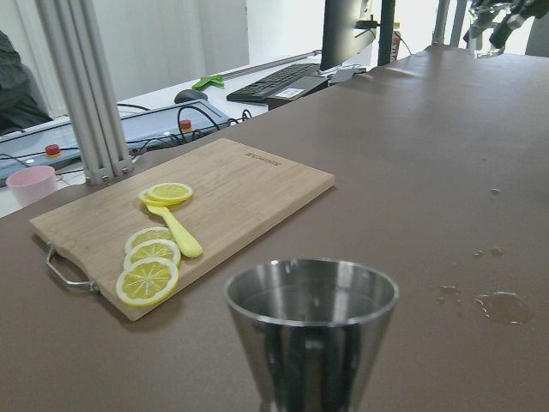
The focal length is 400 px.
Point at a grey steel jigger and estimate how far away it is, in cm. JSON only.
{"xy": [298, 328], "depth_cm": 9.9}
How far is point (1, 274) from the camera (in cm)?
44.0
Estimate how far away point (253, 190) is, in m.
0.54
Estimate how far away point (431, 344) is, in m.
0.34
